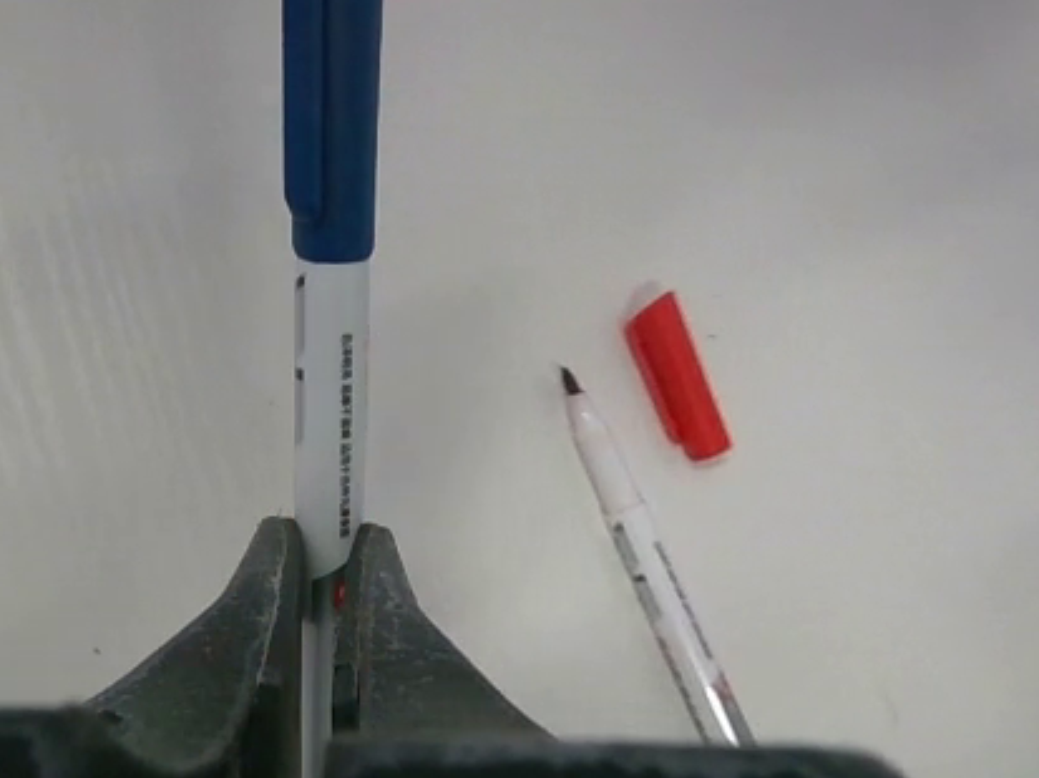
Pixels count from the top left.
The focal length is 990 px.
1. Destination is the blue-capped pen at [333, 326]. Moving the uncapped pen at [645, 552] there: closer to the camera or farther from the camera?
closer
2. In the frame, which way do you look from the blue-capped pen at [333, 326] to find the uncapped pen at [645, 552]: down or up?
down
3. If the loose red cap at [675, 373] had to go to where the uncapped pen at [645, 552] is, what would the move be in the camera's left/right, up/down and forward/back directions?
left by 0.008 meters, then down by 0.043 meters, then back by 0.003 meters
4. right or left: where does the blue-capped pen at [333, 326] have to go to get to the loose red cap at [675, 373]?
right
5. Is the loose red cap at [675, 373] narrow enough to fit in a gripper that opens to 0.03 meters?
yes
